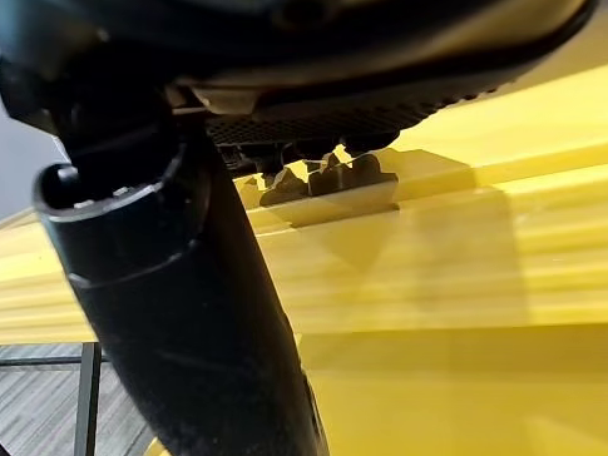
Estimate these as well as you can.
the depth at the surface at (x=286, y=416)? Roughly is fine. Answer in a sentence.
By my estimate, the surface at (x=286, y=416) is 7 centimetres from the camera.
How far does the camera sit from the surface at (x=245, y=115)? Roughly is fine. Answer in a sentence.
The distance between the camera and the surface at (x=245, y=115) comes out to 6 centimetres.
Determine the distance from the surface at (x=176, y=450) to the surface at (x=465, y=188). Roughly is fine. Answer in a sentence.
Measured in 3D, the distance from the surface at (x=176, y=450) to the surface at (x=465, y=188) is 9 centimetres.
